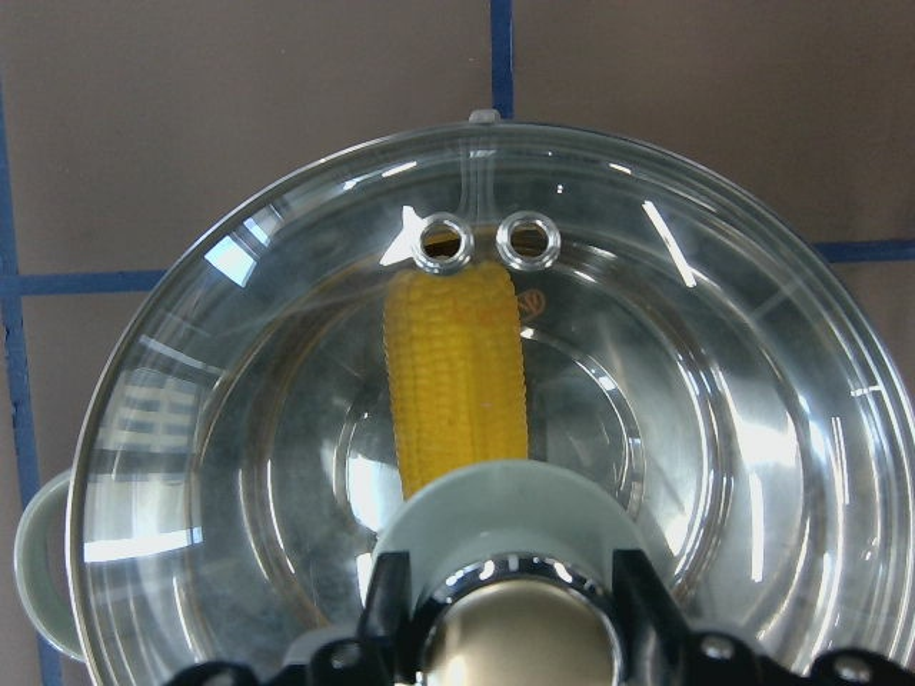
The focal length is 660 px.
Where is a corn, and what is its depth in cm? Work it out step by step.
Position in the image: (452, 327)
Endpoints: (389, 385), (522, 372)
Size in pixels = sqrt((522 - 389)^2 + (385 - 372)^2) = 134 px
Actual size: about 4.9 cm
Depth = focal length * actual size / size in pixels = 660 * 4.9 / 134 = 24.1 cm
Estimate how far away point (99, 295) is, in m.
0.317
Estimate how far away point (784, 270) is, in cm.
20.3
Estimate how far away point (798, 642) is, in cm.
21.7
